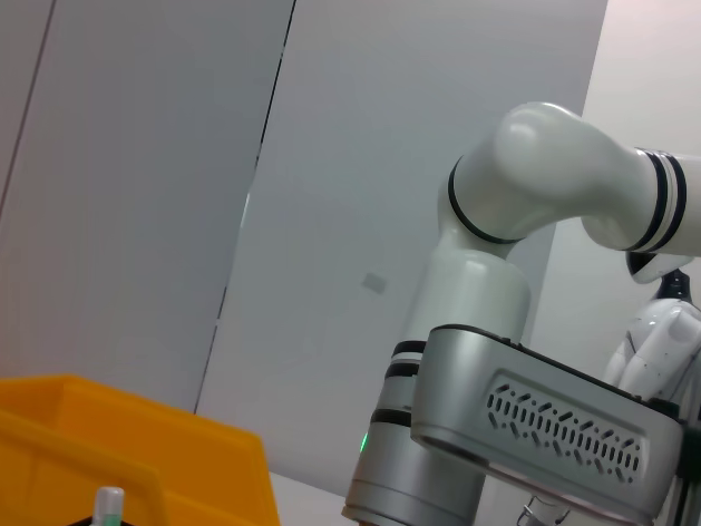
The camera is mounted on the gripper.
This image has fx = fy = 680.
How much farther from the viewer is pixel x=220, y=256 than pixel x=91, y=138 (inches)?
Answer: 11.1 inches.
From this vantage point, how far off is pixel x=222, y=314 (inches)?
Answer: 36.4 inches.
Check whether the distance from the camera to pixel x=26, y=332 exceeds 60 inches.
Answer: No.
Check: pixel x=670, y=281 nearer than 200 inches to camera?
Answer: Yes.
